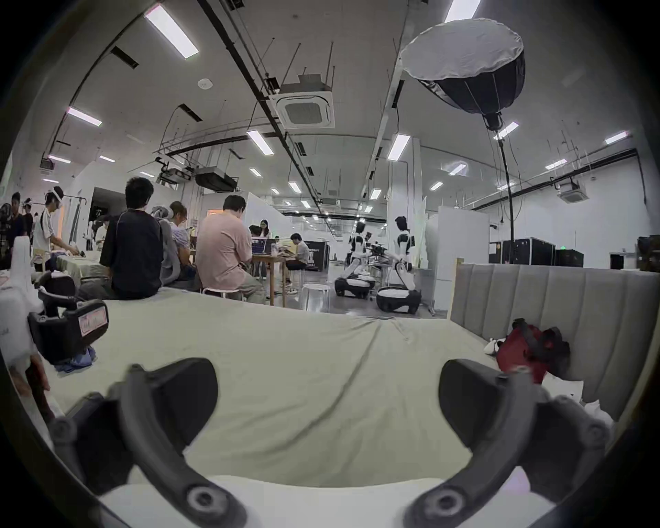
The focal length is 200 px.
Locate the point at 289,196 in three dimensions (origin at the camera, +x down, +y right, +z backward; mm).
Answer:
(-2998, -1783, -8251)

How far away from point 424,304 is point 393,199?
3788 millimetres

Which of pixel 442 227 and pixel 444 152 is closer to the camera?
pixel 442 227

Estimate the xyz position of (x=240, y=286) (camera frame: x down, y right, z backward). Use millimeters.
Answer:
(191, -762, -1542)

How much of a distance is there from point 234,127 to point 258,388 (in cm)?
723.0

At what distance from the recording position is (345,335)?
2.505 feet

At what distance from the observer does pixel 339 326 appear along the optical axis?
87.6cm

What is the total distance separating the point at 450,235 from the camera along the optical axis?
2.764 metres

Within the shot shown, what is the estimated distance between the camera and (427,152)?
5.758 meters

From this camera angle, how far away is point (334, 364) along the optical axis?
0.531 meters

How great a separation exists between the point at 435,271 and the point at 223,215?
3028 millimetres

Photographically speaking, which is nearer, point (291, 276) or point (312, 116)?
point (312, 116)

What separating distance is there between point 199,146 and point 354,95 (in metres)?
4.408

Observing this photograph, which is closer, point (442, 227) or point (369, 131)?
point (442, 227)

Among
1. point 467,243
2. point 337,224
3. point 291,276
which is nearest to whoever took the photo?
point 467,243

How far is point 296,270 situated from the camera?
4.344 meters

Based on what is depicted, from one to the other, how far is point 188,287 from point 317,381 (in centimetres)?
174.2

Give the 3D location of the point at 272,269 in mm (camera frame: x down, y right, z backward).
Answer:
(54, -621, -2060)

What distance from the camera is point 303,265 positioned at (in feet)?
14.517

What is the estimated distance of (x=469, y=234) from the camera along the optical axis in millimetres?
2676

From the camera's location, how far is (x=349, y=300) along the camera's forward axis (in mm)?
3589

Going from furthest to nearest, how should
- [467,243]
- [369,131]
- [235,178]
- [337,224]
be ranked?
1. [337,224]
2. [235,178]
3. [369,131]
4. [467,243]

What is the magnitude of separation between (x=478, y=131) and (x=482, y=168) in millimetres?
2327
